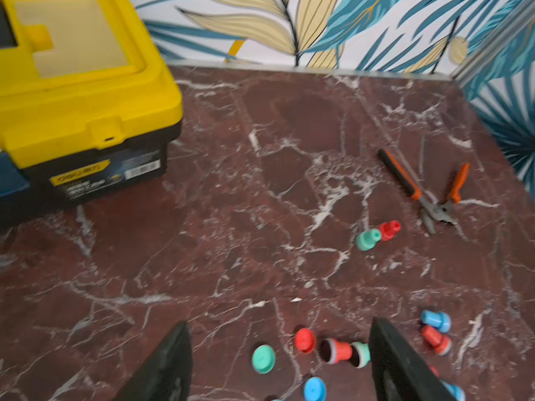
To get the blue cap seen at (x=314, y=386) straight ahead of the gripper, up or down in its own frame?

You'd move down.

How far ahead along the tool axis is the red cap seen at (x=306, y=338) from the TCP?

Something like 0.173 m.

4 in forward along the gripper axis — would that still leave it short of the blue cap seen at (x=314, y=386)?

Yes

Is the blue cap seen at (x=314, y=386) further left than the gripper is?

No

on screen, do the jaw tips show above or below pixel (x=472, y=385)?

The jaw tips appear above pixel (x=472, y=385) in the camera image.

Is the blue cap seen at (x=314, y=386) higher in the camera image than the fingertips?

No.

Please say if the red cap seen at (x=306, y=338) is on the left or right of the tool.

Easy: right.

